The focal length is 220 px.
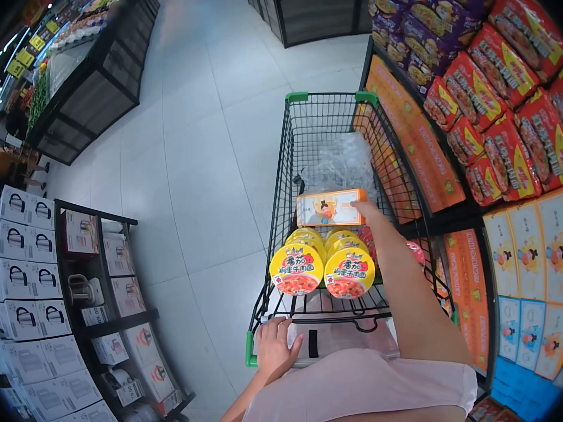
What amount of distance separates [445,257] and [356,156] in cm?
61.8

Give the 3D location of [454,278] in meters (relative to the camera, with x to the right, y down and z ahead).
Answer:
(0.752, 0.294, 0.682)

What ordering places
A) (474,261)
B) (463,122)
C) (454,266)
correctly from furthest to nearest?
(454,266)
(474,261)
(463,122)

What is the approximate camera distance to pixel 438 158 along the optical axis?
0.616m

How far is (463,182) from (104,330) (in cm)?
190.6

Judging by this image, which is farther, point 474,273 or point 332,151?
point 332,151

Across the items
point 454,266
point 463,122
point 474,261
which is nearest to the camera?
point 463,122

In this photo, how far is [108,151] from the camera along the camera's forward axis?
191.7 cm

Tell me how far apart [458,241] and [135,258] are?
2148 millimetres

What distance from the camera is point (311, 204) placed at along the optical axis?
2.632ft

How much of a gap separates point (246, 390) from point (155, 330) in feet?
4.718

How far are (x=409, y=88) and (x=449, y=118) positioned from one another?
247mm

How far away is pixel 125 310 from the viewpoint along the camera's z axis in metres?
1.051

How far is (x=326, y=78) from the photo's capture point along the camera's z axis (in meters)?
1.571

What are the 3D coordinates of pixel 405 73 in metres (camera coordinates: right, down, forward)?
(0.442, -0.492, 0.562)

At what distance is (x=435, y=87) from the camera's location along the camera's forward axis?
43.6cm

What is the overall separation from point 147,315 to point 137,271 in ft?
1.319

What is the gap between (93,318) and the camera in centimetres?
81.9

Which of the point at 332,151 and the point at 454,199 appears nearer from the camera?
the point at 454,199

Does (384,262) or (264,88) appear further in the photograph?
(264,88)

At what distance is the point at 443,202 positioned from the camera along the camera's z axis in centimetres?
67.8

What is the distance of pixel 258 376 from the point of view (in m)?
0.348

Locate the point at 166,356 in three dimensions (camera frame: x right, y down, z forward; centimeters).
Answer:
(-91.2, 115.2, 124.7)
